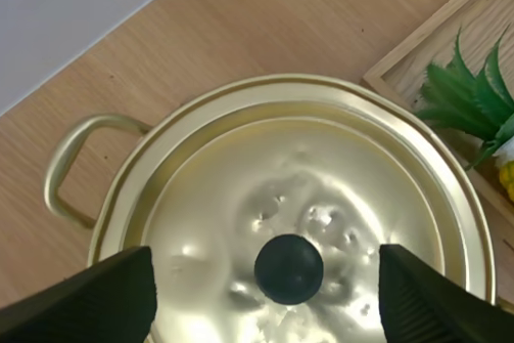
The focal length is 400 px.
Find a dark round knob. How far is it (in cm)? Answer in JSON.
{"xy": [288, 268], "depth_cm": 15.4}
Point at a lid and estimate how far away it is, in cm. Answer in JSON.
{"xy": [264, 195], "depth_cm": 17.3}
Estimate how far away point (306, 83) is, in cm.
18.3
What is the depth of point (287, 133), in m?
0.183
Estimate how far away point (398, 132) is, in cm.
18.1
